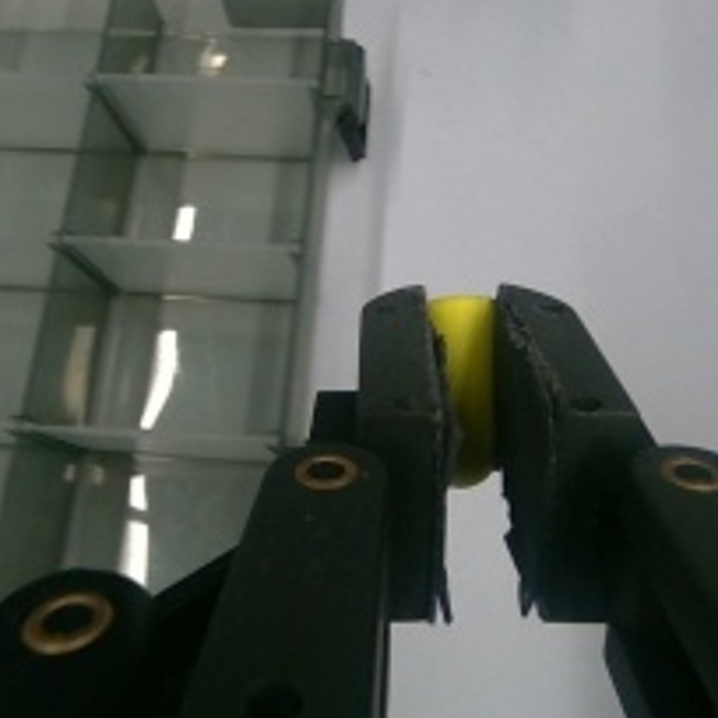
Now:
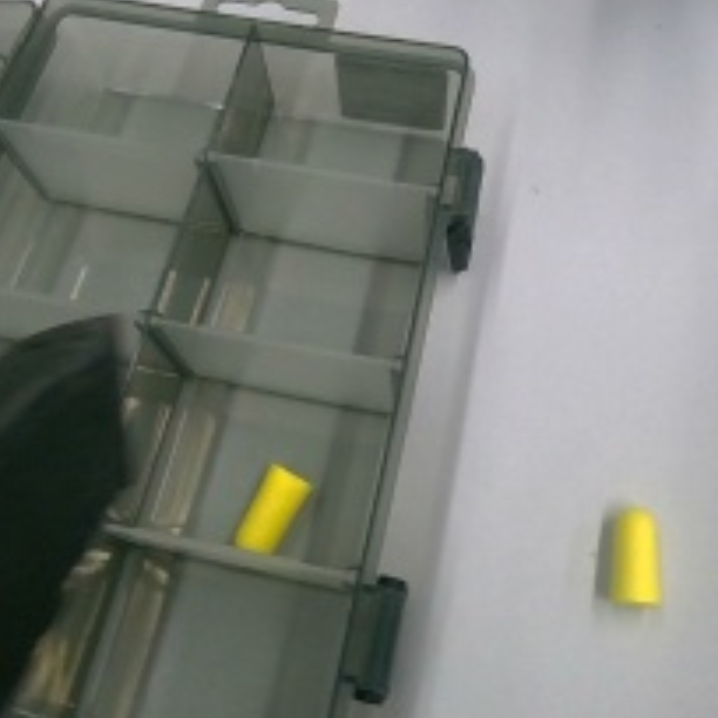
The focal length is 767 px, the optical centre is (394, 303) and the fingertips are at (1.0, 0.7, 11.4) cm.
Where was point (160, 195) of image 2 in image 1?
[61, 124]
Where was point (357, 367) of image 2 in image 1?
[263, 257]
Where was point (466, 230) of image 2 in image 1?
[354, 118]
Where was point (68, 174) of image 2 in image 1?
out of view
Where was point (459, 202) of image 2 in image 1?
[345, 92]
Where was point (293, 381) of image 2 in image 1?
[210, 281]
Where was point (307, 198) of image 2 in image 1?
[201, 108]
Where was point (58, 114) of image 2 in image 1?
out of view
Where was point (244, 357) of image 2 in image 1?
[161, 263]
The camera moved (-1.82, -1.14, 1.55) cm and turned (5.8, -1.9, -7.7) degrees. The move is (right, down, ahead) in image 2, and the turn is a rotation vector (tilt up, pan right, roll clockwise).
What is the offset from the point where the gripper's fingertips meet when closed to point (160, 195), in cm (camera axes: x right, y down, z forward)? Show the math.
Match in image 1: (61, 124)
Lens distortion: small
Without the rotation = (61, 124) rotated by (-5.8, 1.9, 7.7) degrees = (118, 166)
Shift in x = 118 − 160 = -42 px
Pixels from centre = 118 − 394 = -276 px
Depth = (focal length × move right − pixels from centre × move ahead) / shift = (767 × (-1.82) − (-276) × 1.55) / (-42) = (-1395.94 − (-427.8)) / (-42) = -968.14 / (-42) = 23.1 cm
Right of the camera = (x − centre x) × depth / focal length = (160 − 394) × 23.1 / 767 = -7.0 cm
Down from the camera = (y − centre y) × depth / focal length = (195 − 303) × 23.1 / 767 = -3.3 cm
Offset = (right, down, depth) − fingertips = (-7.0, -3.3, 23.1) − (1.0, 0.7, 11.4) = (-8.0, -4.0, 11.7) cm
If I closed now, would that point be between the fingertips? no
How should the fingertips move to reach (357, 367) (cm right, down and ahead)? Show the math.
Match in image 1: (263, 257)
Lens distortion: small
Without the rotation = (263, 257) rotated by (-5.8, 1.9, 7.7) degrees = (291, 319)
Shift in x = 291 − 357 = -66 px
Pixels from centre = 291 − 394 = -103 px
Depth = (focal length × move right − pixels from centre × move ahead) / shift = (767 × (-1.82) − (-103) × 1.55) / (-66) = (-1395.94 − (-159.65)) / (-66) = -1236.29 / (-66) = 18.7 cm
Right of the camera = (x − centre x) × depth / focal length = (357 − 394) × 18.7 / 767 = -0.9 cm
Down from the camera = (y − centre y) × depth / focal length = (367 − 303) × 18.7 / 767 = 1.6 cm
Offset = (right, down, depth) − fingertips = (-0.9, 1.6, 18.7) − (1.0, 0.7, 11.4) = (-1.9, 0.9, 7.3) cm
If I closed now, would that point be between the fingertips? no
